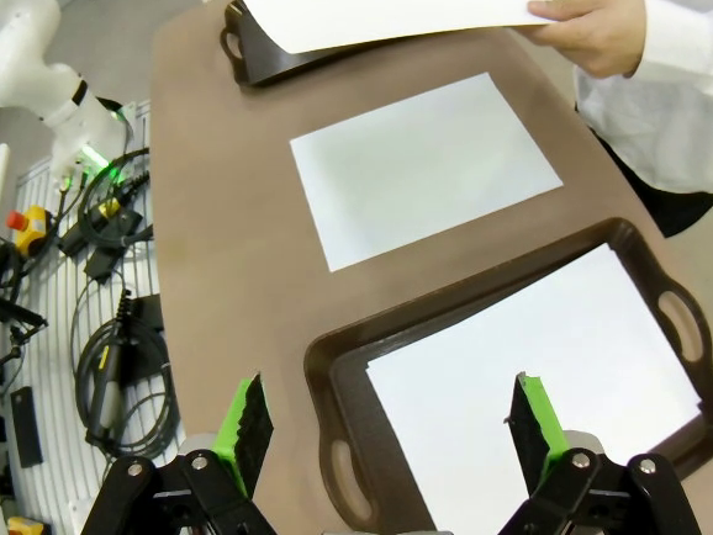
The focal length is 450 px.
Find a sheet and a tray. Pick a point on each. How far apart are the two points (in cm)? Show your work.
Sheet: pixel (397, 174), depth: about 54.3 cm
Tray: pixel (353, 420), depth: about 42.0 cm
Gap across the image: about 26.7 cm
Depth gap = 54.3 - 42.0 = 12.3 cm
Straight-line distance = sqrt(gap across the image^2 + depth gap^2) = sqrt(26.7^2 + 12.3^2) = 29.4 cm
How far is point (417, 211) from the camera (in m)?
0.518
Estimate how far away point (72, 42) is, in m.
2.514
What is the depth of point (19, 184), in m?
0.842
